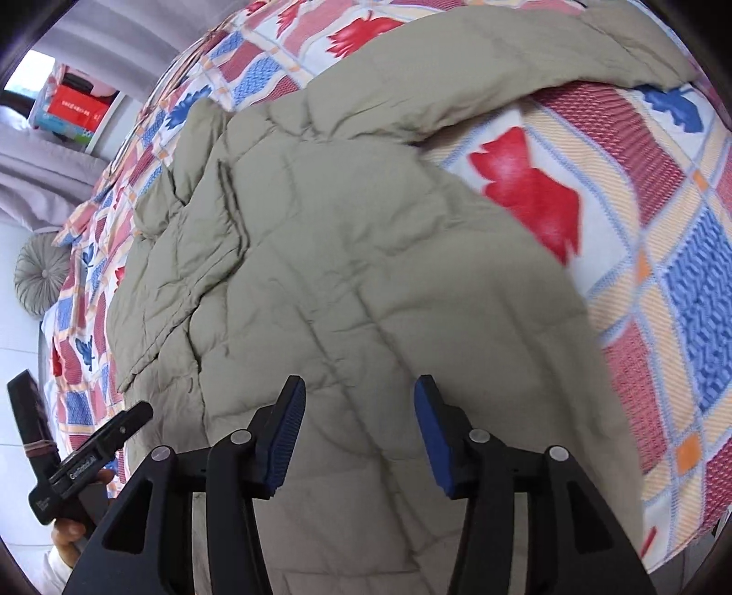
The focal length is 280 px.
> Order pixel column 562, row 430 and pixel column 463, row 153 by distance to the camera: which is closest? Answer in a sentence.
The nearer to the camera, of pixel column 562, row 430 and pixel column 463, row 153, is pixel column 562, row 430.
> i need the depth for pixel column 474, row 164
In m, please. Answer in a sentence.
The camera sees pixel column 474, row 164 at a depth of 0.150 meters.
> Find the real distance, not the image one, between pixel column 534, row 461 and pixel column 562, row 430. In m, please. Answer in a sentence.
The segment joining pixel column 534, row 461 and pixel column 562, row 430 has a length of 0.043 meters.
> How far is pixel column 191, row 410 from me, looking through this camera? In m, please. Answer in a sentence.
The distance between the lens and pixel column 191, row 410 is 0.216 meters.
